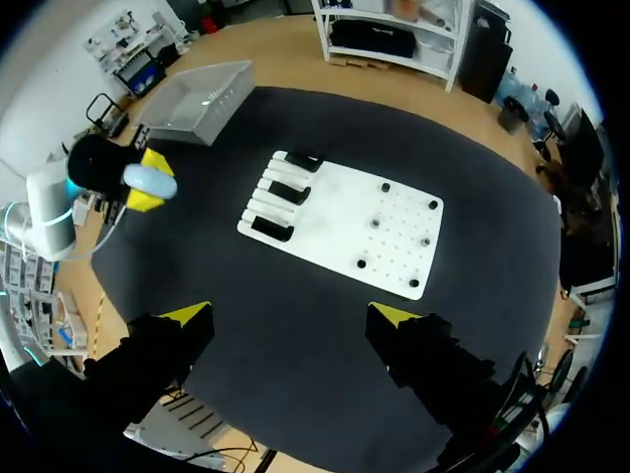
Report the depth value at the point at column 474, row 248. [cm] 27.0
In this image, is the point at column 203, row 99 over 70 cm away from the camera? no
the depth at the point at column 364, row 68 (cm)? 140.0
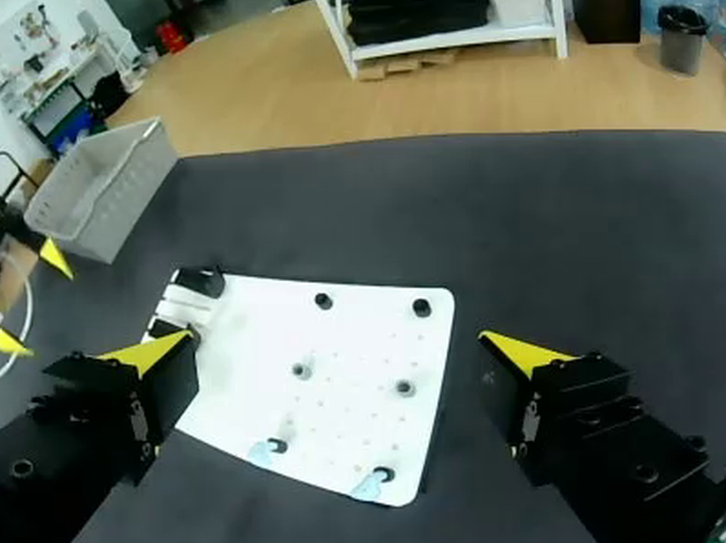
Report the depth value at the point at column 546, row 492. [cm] 19.2
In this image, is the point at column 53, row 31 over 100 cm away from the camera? yes
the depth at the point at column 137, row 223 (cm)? 49.9
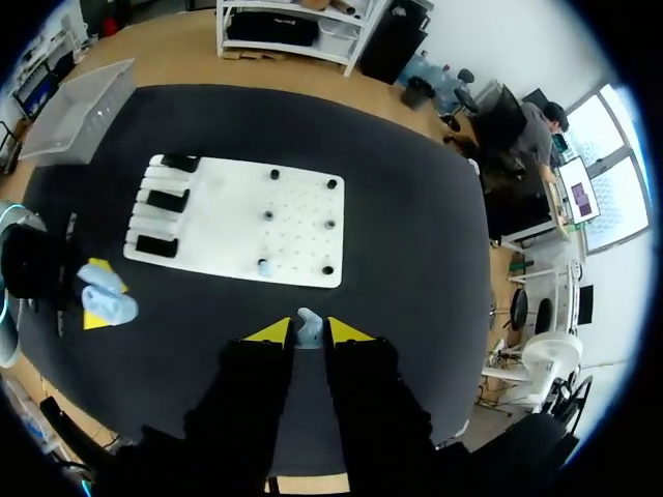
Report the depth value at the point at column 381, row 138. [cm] 36.4
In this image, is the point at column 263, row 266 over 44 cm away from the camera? no
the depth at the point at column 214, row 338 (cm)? 22.8
